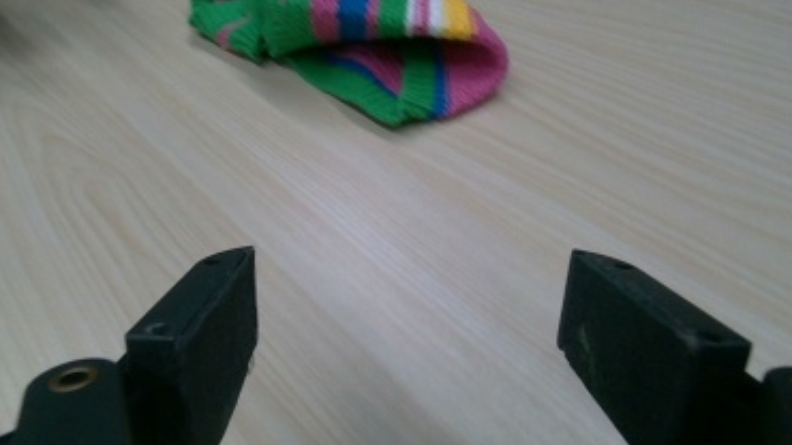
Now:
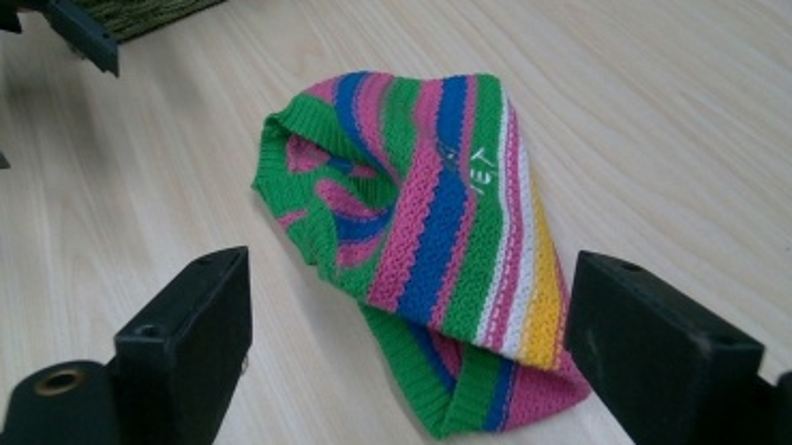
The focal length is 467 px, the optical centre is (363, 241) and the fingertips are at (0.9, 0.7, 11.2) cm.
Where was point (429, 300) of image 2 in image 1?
out of view
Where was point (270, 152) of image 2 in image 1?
out of view
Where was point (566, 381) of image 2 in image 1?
[487, 51]
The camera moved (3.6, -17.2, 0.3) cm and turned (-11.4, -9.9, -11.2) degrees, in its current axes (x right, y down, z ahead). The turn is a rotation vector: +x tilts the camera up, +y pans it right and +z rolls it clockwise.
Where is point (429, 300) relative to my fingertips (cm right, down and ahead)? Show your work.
Same point in image 1: out of view, so can't triangulate
Estimated depth: about 18.6 cm
Right of the camera = (x - centre x) * depth / focal length = (429 - 363) * 18.6 / 467 = 2.6 cm
Down from the camera = (y - centre y) * depth / focal length = (300 - 241) * 18.6 / 467 = 2.3 cm
Offset = (right, down, depth) - fingertips = (2.6, 2.3, 18.6) - (0.9, 0.7, 11.2) = (1.7, 1.6, 7.4) cm
Would the fingertips close on that exact spot? no
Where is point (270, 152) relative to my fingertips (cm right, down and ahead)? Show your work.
Same point in image 1: out of view, so can't triangulate
Estimated depth: about 27.1 cm
Right of the camera = (x - centre x) * depth / focal length = (270 - 363) * 27.1 / 467 = -5.4 cm
Down from the camera = (y - centre y) * depth / focal length = (152 - 241) * 27.1 / 467 = -5.2 cm
Offset = (right, down, depth) - fingertips = (-5.4, -5.2, 27.1) - (0.9, 0.7, 11.2) = (-6.3, -5.9, 15.9) cm
Would the fingertips close on that exact spot? no
